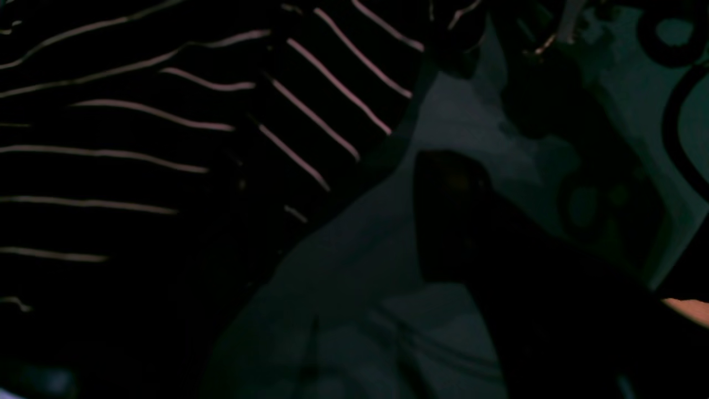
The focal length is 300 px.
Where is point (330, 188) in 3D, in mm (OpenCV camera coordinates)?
(-20, -10, 204)

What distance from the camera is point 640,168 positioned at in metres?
0.248

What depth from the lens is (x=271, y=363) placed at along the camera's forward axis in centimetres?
19.1

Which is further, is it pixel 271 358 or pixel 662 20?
pixel 662 20

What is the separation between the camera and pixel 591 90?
0.251m

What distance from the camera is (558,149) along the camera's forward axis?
24.0cm

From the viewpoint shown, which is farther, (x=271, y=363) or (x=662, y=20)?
(x=662, y=20)

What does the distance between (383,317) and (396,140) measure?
12.6cm

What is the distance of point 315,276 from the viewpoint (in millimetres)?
202

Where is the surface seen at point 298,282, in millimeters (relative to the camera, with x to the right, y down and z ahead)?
(-41, 53, 200)

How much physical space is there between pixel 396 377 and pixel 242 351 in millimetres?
102

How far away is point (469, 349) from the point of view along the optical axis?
20.8 cm

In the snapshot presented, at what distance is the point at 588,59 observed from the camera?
0.256 m

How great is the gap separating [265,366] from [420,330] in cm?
10.4

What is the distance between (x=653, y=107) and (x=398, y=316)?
28.5cm

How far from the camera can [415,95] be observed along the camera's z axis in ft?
0.752

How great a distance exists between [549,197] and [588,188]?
0.036 m

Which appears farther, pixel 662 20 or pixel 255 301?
pixel 662 20

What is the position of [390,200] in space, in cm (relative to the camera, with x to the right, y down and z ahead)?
(2.2, -0.2, 21.5)

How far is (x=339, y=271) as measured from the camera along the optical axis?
0.670 feet

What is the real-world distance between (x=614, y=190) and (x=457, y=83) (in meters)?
0.154
